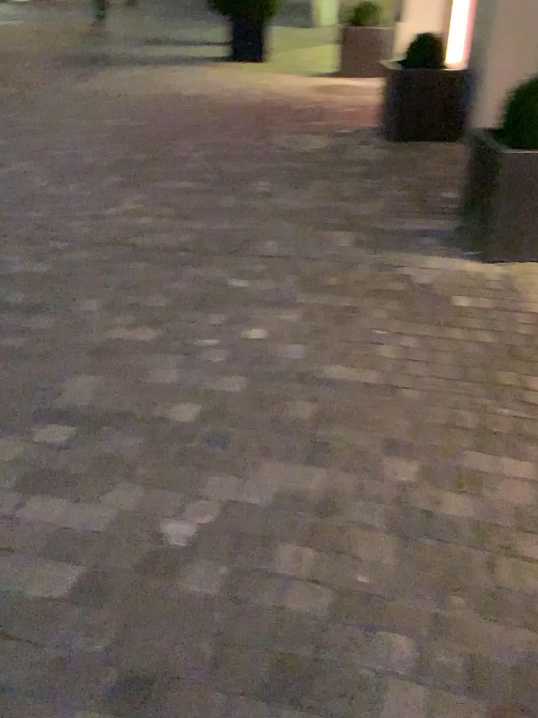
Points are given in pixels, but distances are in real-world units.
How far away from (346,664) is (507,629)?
35 centimetres

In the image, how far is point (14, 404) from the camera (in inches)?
93.4

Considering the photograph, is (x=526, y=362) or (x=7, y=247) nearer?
(x=526, y=362)

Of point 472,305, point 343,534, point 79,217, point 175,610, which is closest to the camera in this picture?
point 175,610

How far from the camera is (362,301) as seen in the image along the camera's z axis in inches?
124

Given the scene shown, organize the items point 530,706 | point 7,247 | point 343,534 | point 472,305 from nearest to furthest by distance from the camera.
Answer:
point 530,706
point 343,534
point 472,305
point 7,247

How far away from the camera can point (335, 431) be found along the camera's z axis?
2.30 meters

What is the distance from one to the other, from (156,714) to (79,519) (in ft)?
1.90

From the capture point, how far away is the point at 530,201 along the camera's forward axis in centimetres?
355

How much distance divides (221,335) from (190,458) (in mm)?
751

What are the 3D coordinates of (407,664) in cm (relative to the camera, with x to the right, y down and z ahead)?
(27, 58, 159)

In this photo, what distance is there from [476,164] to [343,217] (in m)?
0.77

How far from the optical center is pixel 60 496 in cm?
200

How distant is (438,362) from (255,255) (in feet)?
3.84

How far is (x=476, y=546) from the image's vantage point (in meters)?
1.91

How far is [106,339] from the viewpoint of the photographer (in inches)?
109

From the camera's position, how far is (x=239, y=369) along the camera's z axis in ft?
8.54

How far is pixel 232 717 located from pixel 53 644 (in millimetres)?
376

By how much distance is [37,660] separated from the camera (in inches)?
61.2

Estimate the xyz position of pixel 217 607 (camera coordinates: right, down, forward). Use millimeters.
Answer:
(-105, 504, 1695)

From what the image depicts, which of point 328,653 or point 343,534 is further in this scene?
point 343,534

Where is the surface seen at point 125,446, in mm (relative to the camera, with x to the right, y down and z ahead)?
(-383, 232, 2197)
